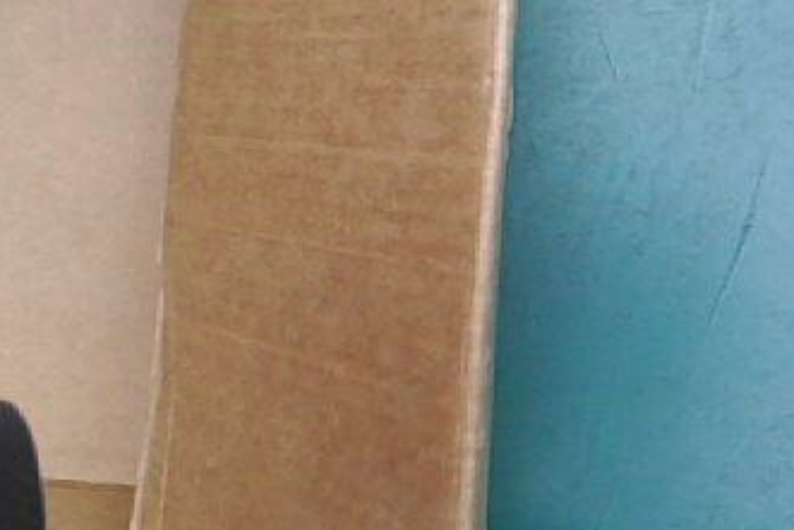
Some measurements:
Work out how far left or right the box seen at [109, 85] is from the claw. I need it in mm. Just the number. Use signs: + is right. -95
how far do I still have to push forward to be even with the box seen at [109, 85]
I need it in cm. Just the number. 18.9
